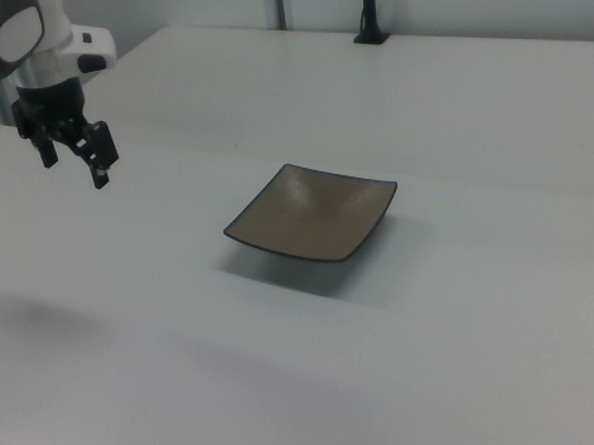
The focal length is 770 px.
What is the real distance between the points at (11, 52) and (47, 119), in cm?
15.5
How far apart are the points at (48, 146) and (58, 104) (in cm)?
13.5
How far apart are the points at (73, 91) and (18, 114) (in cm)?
11.4
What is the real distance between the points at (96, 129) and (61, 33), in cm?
12.7
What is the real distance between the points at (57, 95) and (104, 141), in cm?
8.3
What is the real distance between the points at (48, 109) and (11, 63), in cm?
13.7
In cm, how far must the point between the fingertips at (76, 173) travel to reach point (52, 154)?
4.6
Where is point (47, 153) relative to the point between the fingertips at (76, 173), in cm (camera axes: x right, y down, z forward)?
-4.0, -2.8, 0.2
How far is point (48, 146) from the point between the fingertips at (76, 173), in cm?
5.2
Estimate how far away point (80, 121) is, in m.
0.963
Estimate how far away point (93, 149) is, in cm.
95.8
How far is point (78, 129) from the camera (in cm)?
95.7
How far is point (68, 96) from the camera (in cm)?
93.0
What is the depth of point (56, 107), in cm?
92.6
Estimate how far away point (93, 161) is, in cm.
98.3
